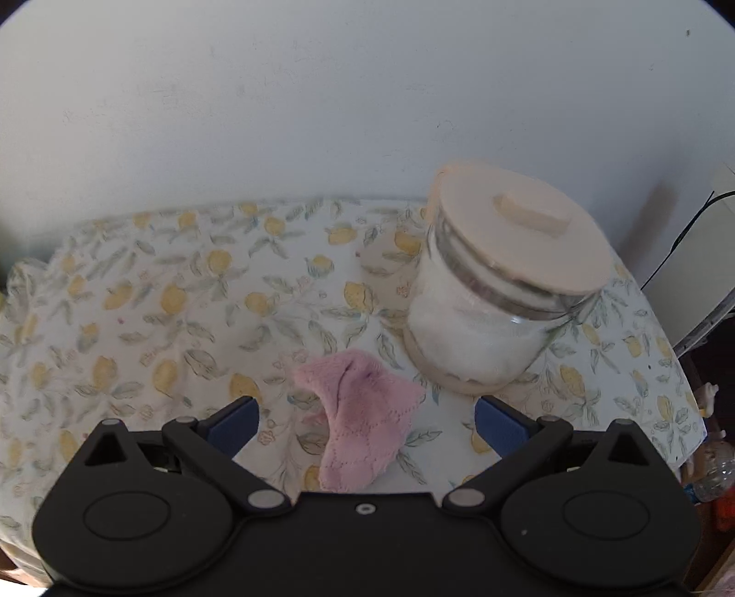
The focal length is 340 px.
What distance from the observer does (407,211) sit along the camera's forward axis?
492mm

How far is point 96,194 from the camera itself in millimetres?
401

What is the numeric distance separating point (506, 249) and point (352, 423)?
162 mm

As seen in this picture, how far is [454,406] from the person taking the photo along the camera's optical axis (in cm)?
32.0

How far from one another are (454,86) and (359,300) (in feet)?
1.026

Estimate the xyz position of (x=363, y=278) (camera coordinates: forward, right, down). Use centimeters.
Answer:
(40.5, 0.1, -4.0)

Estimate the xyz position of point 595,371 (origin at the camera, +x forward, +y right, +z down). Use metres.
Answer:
(0.357, 0.287, 0.072)

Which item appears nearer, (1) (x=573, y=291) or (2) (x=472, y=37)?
(1) (x=573, y=291)

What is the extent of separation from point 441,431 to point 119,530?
0.295 m

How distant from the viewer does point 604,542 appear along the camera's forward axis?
0.126 ft

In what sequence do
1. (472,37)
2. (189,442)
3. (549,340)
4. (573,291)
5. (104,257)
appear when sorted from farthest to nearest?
(104,257) > (472,37) > (549,340) > (573,291) > (189,442)

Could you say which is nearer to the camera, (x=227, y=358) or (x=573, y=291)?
(x=573, y=291)

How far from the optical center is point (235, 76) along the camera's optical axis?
0.329 metres

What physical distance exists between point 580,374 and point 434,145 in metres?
0.364

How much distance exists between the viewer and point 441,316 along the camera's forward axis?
27.7 centimetres

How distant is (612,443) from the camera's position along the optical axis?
0.069 m

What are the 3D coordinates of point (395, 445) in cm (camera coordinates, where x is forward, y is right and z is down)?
(25.2, 2.5, 10.0)

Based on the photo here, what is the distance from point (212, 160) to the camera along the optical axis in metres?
0.416

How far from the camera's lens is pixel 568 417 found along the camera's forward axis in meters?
0.320

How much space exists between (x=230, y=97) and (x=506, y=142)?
39.9cm

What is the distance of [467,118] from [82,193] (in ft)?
1.962

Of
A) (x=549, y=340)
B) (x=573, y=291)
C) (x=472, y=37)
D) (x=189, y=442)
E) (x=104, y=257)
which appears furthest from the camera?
(x=104, y=257)

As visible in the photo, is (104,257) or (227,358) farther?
(104,257)
